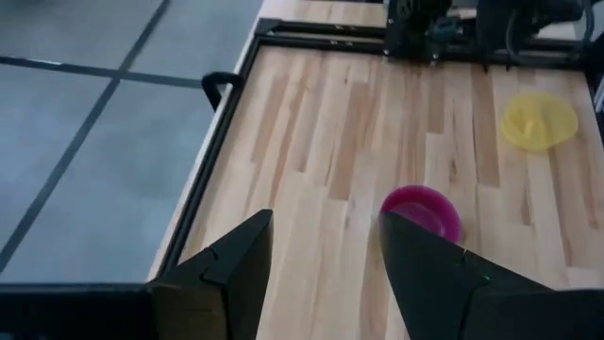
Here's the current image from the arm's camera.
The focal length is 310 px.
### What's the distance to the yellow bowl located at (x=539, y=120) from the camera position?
621mm

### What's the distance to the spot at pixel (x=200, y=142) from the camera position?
1772mm

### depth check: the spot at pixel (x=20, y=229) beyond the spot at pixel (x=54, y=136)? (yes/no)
no

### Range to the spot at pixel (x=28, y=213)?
1637mm

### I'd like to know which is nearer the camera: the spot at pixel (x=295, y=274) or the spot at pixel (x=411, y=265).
the spot at pixel (x=411, y=265)

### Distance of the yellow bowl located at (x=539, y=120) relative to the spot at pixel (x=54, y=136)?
2408mm

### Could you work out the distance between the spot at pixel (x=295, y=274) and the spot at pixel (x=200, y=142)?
1426mm

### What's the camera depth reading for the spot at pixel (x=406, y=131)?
636mm

